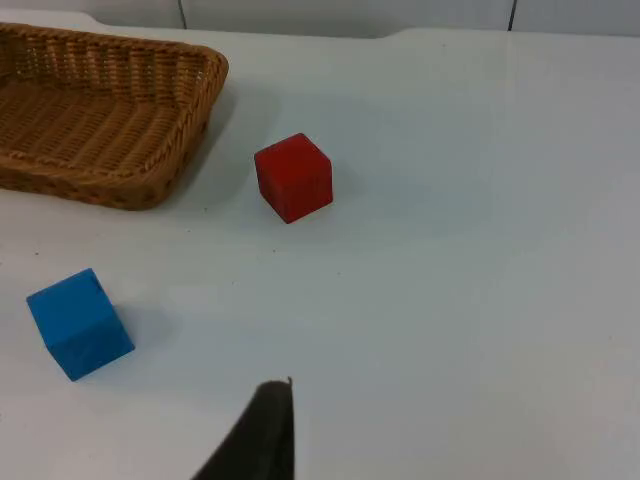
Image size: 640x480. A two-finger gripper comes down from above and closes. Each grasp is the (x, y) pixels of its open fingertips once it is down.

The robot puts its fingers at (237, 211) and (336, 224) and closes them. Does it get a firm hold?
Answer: No

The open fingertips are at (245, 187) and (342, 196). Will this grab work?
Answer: Yes

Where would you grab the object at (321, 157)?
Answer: [[247, 180], [343, 190]]

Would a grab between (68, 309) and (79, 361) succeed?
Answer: No

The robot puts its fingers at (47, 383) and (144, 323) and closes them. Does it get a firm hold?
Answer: Yes

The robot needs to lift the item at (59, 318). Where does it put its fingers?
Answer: [[35, 352], [129, 304]]

